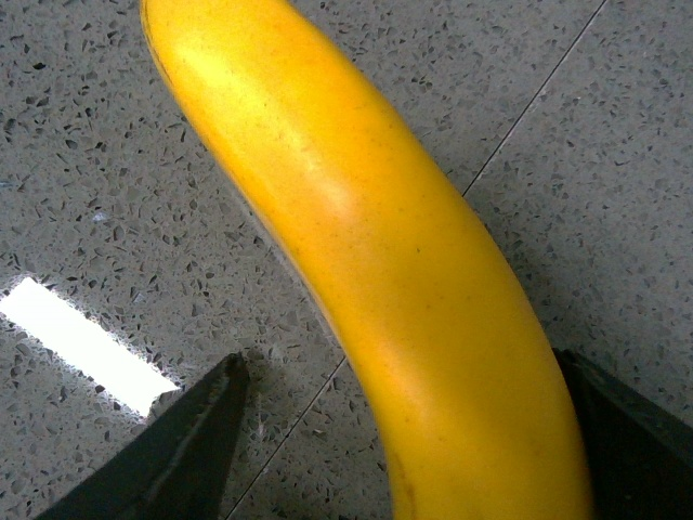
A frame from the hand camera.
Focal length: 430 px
Ranking the spot at (218, 148) and the spot at (467, 38) by distance from the camera, which comes out farther?
Options: the spot at (467, 38) | the spot at (218, 148)
the spot at (467, 38)
Let me know the depth of the spot at (364, 29).
Options: 0.038 m | 0.123 m | 0.068 m | 0.021 m
0.123 m
What depth does the camera see the spot at (365, 475) at?
Options: 0.104 m | 0.168 m
0.104 m
